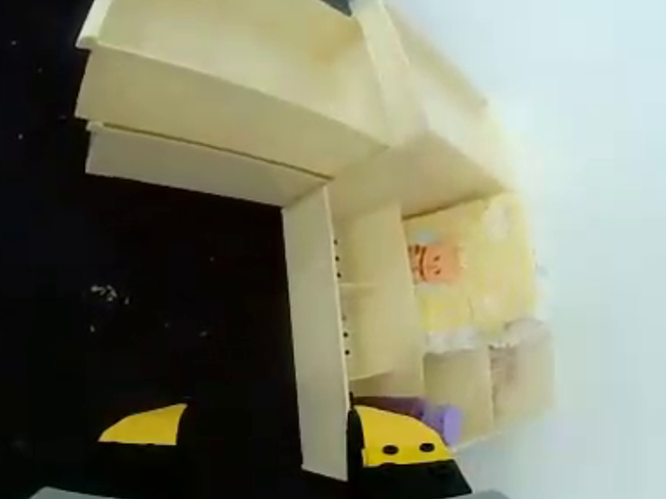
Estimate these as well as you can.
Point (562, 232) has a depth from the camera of 32 centimeters.
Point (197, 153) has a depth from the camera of 20 centimeters.
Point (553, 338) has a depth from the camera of 32 centimeters.
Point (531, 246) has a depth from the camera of 27 centimeters.
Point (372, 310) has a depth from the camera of 31 centimeters.
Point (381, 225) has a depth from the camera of 31 centimeters.
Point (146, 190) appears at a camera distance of 22 centimeters.
